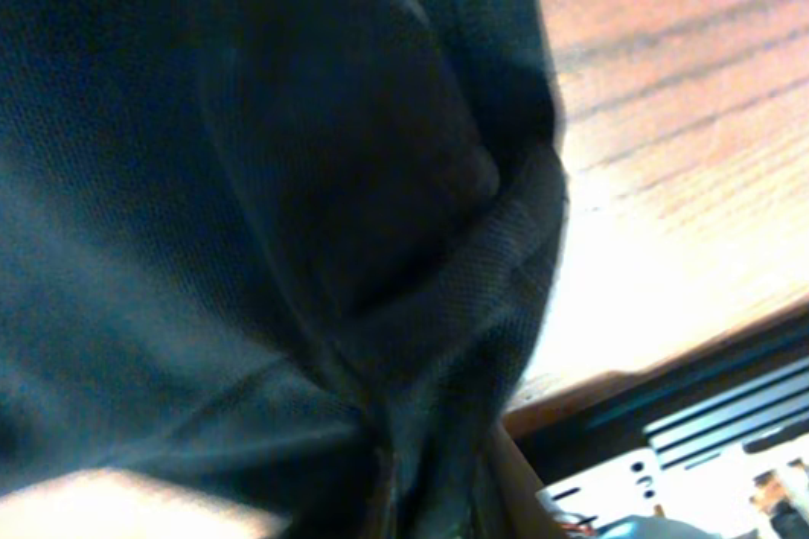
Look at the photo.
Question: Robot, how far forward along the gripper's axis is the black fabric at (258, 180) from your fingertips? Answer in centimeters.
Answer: 5.4cm.

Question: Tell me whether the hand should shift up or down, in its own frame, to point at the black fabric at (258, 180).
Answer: Up.

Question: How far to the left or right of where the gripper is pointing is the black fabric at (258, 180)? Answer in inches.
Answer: Left 1.8in.

